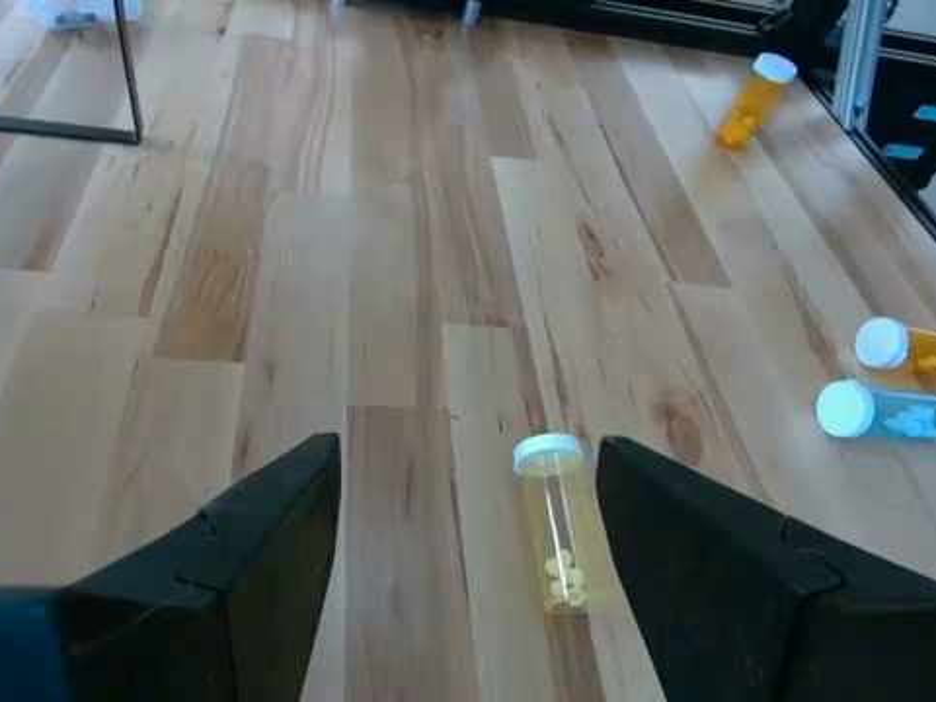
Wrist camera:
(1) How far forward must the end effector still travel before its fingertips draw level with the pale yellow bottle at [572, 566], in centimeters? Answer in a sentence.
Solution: Ignoring sideways offset, the pale yellow bottle at [572, 566] is ahead of the fingertips along the gripper's axis by 9.8 centimeters.
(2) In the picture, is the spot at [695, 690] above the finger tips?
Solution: No.
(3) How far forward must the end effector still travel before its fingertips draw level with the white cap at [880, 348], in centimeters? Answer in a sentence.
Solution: Ignoring sideways offset, the white cap at [880, 348] is ahead of the fingertips along the gripper's axis by 21.4 centimeters.
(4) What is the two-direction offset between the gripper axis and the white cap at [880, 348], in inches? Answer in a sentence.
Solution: Aligning the claw with the white cap at [880, 348] in the end effector's frame takes 9.0 inches right and 2.1 inches down.
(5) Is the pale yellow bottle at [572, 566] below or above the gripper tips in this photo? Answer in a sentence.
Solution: The pale yellow bottle at [572, 566] appears below the gripper tips in the photo.
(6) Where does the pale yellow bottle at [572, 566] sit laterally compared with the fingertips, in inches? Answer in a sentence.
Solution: Centering the tool tip on the pale yellow bottle at [572, 566] calls for a sideways translation of 1.8 inches right.
